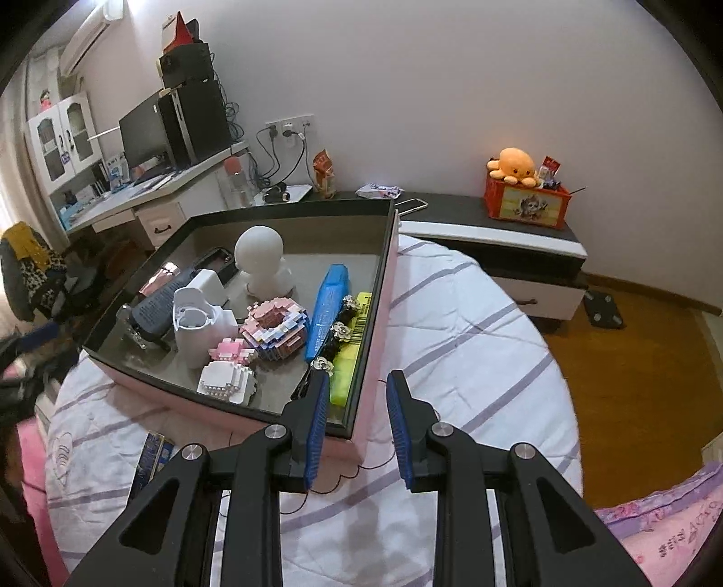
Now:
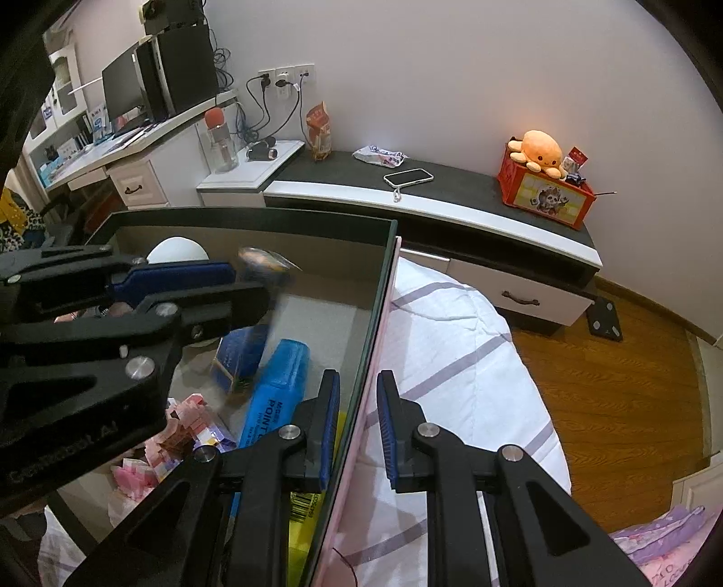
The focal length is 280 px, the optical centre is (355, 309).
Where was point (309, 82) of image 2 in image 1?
[311, 132]
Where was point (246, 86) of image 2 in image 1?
[256, 137]
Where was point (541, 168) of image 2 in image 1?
[517, 180]
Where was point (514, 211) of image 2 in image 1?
[500, 223]
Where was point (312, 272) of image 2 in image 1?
[347, 240]
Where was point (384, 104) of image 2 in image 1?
[378, 145]
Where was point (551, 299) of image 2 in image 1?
[546, 296]
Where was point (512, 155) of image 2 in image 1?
[491, 173]
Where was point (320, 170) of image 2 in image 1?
hidden
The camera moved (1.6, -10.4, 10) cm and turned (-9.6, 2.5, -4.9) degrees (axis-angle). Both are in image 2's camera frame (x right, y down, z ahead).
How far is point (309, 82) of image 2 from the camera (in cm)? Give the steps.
In image 1: (311, 132)
Lens distortion: too large to triangulate
Depth by eye: about 78.6 cm
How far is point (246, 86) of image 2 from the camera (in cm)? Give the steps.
In image 1: (256, 137)
Lens distortion: too large to triangulate
Depth by eye: about 81.4 cm
